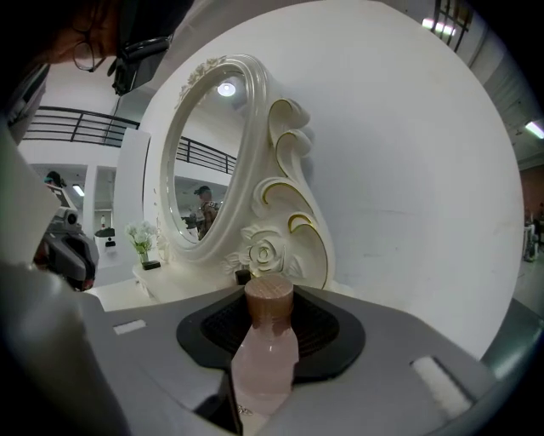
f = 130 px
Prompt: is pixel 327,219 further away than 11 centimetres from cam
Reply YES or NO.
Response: YES

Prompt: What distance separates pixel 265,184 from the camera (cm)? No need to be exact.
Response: 17 centimetres

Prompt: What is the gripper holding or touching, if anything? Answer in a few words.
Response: a pale pink bottle with a brown cap

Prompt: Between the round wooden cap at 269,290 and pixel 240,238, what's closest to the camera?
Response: The round wooden cap at 269,290

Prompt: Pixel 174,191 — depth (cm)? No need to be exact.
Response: 41 centimetres

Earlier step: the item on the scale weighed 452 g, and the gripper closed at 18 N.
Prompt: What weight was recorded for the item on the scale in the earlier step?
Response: The item weighed 452 g.

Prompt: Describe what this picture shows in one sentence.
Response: A gripper holds a pale pink bottle with a brown cap in front of a white dressing table with an ornate oval mirror, in a bright indoor space with railings in the background.

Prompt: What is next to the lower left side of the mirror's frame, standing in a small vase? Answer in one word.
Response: flowers

